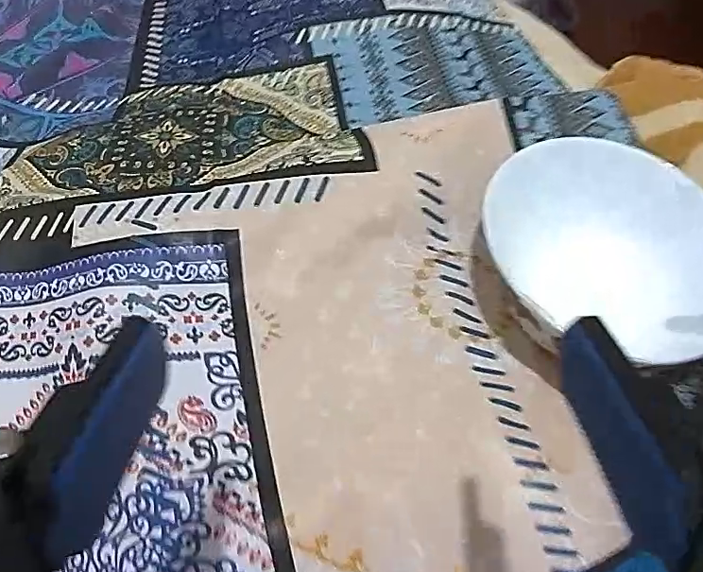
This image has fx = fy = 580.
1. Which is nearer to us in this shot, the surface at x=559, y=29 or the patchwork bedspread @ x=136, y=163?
The patchwork bedspread @ x=136, y=163.
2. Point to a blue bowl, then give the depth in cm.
Not found.
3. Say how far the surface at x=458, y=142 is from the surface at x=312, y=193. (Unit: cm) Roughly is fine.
About 9cm.
